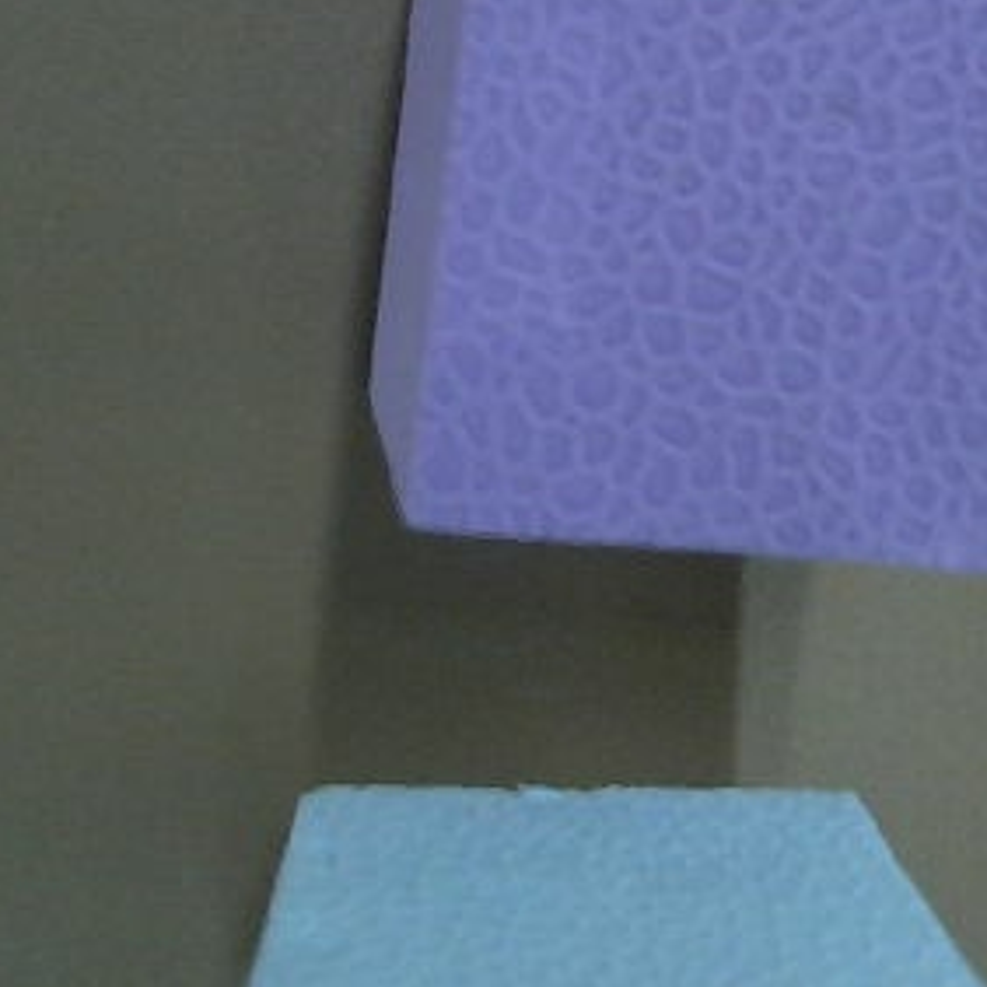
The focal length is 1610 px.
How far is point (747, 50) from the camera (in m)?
0.137
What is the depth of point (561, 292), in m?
0.138
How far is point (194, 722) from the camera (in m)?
0.202
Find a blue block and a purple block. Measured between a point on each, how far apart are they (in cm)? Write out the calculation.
Blue block: at (621, 950), depth ≈ 13.0 cm
Purple block: at (778, 201), depth ≈ 13.9 cm
Offset in the image plane ≈ 6.2 cm
Depth offset = 13.9 - 13.0 = 0.9 cm
Straight-line distance = sqrt(offset in the image plane^2 + depth offset^2) = sqrt(6.2^2 + 0.9^2) = 6.3 cm
